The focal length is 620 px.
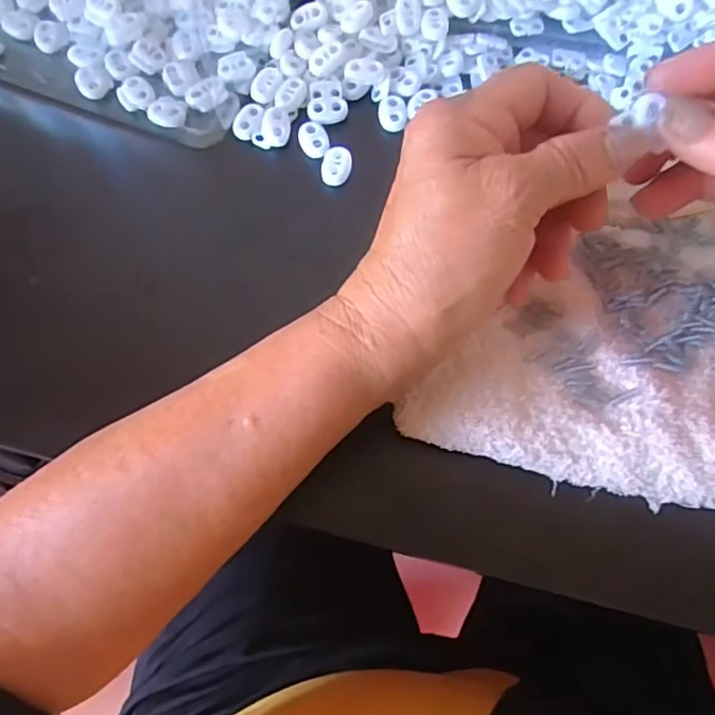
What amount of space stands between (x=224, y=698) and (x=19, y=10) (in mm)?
446

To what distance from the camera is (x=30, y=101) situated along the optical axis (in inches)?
14.11

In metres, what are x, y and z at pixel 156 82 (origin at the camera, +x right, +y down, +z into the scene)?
(-0.118, -0.161, 0.358)

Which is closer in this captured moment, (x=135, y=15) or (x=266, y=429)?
(x=266, y=429)

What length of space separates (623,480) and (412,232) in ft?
0.479

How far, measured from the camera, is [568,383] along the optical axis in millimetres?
285

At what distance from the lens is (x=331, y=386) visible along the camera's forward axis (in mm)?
226

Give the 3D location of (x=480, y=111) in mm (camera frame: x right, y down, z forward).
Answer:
(44, -89, 226)

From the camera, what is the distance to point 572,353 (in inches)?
11.43

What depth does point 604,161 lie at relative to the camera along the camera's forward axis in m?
0.233

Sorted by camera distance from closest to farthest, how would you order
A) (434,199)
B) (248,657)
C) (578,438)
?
(434,199) < (578,438) < (248,657)

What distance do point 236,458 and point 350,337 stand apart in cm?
6.2

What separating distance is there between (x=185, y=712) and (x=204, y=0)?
44.3 centimetres

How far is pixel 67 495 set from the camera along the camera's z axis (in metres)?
0.226

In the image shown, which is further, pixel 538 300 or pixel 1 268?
pixel 1 268

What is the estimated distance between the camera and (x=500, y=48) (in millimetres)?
358

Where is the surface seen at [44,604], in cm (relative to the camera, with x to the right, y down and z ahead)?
(-11.2, 8.8, 21.7)

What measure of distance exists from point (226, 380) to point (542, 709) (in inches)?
12.97

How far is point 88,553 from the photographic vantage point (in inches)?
8.55

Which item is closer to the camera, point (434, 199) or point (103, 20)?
point (434, 199)

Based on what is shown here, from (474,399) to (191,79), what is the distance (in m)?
0.249

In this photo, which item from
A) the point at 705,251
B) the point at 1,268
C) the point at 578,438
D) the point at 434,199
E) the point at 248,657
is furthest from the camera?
the point at 248,657

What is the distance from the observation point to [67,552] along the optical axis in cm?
21.6
